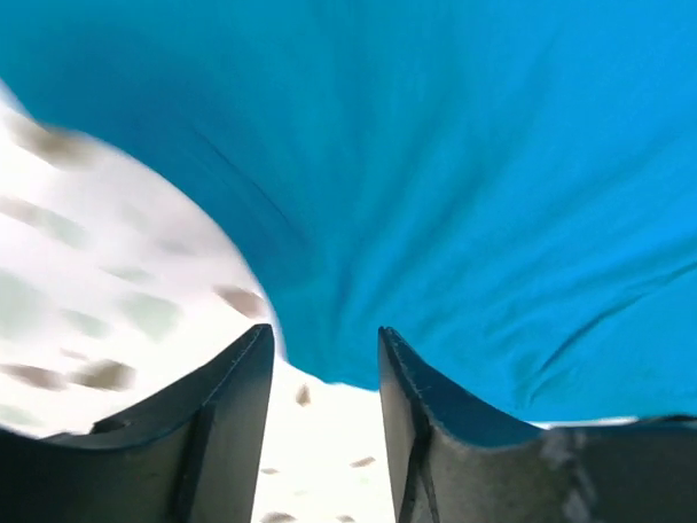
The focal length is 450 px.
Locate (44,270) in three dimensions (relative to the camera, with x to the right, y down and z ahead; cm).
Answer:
(-11.4, 0.3, 16.6)

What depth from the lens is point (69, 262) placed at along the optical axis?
166 millimetres

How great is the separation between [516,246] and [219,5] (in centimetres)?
15.1

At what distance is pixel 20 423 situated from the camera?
205mm

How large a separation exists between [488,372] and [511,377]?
0.056 ft

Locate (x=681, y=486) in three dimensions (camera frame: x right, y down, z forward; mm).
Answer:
(23, 16, 31)

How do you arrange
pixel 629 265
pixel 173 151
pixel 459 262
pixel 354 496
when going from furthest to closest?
pixel 354 496 → pixel 629 265 → pixel 459 262 → pixel 173 151

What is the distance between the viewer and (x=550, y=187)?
0.614 ft

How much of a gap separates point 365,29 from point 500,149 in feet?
0.227

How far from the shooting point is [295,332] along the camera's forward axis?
20.6cm

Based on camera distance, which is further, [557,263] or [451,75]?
[557,263]

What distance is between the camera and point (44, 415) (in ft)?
0.674

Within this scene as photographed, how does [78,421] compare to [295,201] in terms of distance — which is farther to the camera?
[78,421]

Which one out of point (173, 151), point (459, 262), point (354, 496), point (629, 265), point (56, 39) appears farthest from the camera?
point (354, 496)

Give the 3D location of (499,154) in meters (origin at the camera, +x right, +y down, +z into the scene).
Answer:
(0.059, -0.042, 0.174)

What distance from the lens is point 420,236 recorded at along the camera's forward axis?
0.624 feet

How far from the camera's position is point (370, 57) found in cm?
14.7

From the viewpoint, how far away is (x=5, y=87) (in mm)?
132

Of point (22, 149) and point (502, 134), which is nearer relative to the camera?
point (22, 149)

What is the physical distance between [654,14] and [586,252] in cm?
10.0

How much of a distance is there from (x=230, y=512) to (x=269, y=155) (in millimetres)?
111

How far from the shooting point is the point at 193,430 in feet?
0.230
